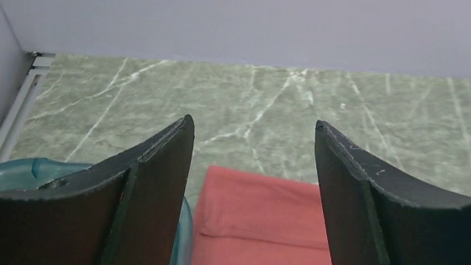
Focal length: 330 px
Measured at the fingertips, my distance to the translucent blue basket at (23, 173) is 322 mm.
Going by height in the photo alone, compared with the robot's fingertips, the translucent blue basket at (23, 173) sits lower.
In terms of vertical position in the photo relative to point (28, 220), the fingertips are further up.
